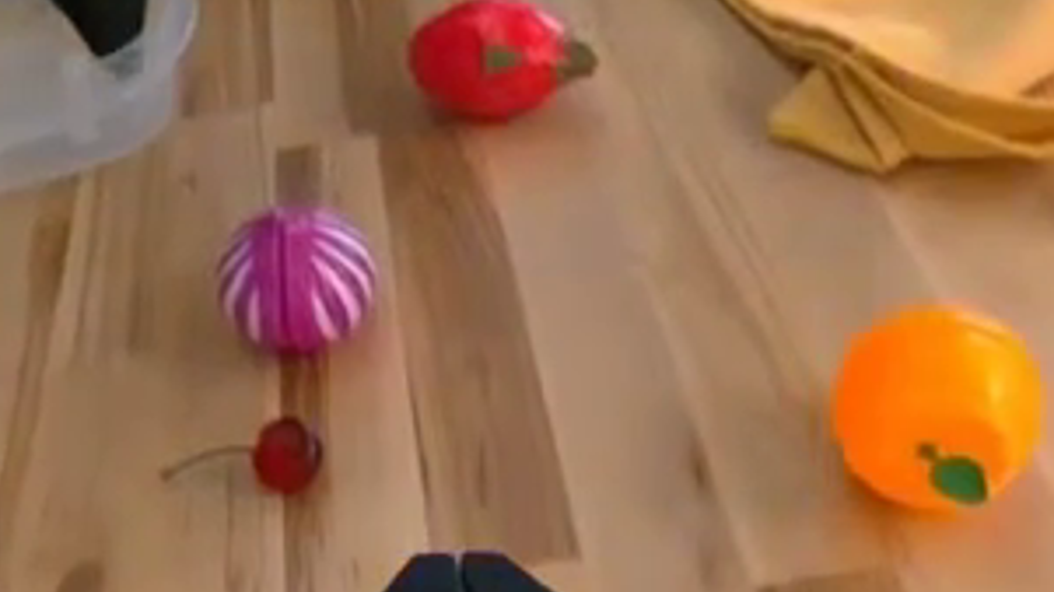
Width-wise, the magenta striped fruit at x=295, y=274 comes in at 5.3 cm.
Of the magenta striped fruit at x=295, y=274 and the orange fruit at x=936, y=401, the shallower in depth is the orange fruit.
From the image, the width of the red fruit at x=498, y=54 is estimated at 5.9 cm.
